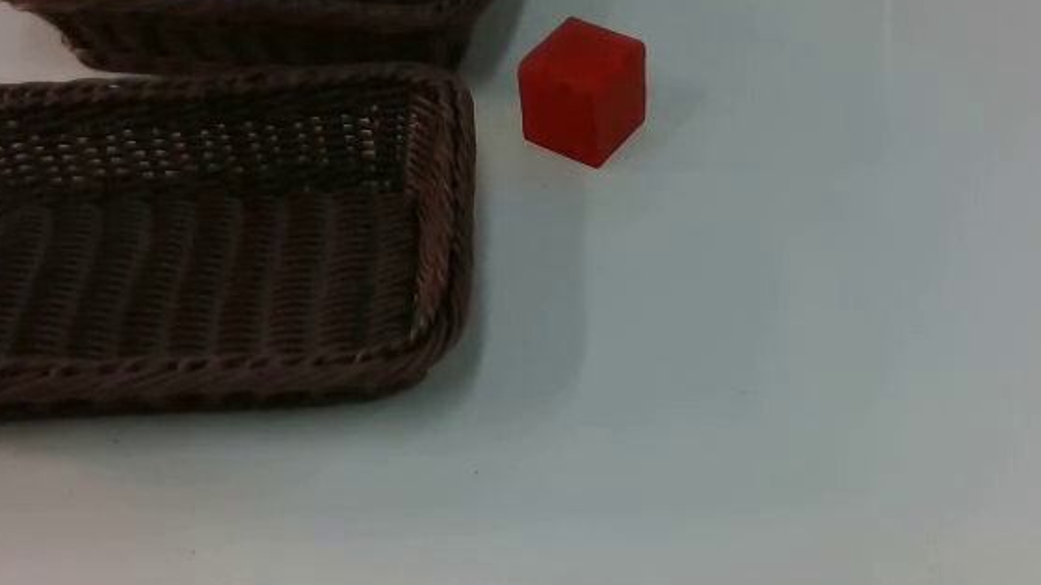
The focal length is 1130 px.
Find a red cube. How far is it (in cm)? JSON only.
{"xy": [582, 90], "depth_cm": 55.8}
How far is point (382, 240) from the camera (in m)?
0.545
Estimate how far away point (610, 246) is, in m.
0.556
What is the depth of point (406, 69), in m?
0.547
